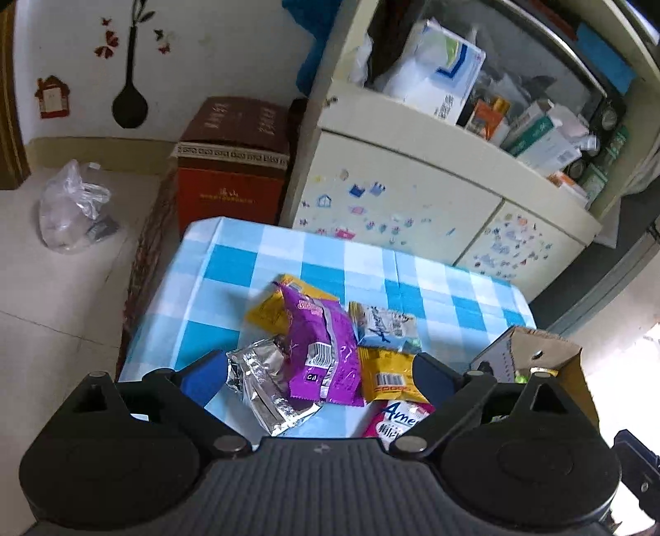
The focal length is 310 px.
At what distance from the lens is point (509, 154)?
33.3 cm

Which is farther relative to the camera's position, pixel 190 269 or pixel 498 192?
pixel 498 192

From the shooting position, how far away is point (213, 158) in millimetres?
494

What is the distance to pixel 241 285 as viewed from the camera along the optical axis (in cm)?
33.0

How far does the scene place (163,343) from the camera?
261mm

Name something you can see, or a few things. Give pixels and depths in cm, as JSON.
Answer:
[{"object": "red-brown box", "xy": [231, 164], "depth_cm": 51.0}, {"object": "pink packet", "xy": [398, 417], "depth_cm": 26.5}, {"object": "plastic bag", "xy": [69, 205], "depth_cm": 48.3}, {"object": "yellow packet", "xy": [387, 373], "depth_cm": 28.1}, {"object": "cream cupboard", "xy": [395, 193], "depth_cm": 36.5}, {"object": "light blue packet", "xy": [381, 324], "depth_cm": 32.0}]

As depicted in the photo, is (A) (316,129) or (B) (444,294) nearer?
(A) (316,129)

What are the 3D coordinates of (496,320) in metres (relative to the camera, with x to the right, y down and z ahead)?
(0.272, 0.059, 0.417)

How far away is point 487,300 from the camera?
0.440 meters

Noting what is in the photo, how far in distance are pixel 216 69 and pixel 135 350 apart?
70.3cm

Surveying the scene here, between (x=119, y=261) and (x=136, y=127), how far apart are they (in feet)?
1.394

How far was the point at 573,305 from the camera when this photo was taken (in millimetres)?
499

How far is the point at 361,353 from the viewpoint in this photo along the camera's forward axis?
1.011 feet

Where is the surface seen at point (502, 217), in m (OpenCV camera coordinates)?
(0.264, -0.096, 0.385)

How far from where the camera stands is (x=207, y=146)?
0.477 metres

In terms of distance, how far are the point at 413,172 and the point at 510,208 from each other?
166mm

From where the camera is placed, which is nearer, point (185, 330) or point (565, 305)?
point (185, 330)

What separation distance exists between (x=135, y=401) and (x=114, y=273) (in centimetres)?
65.1
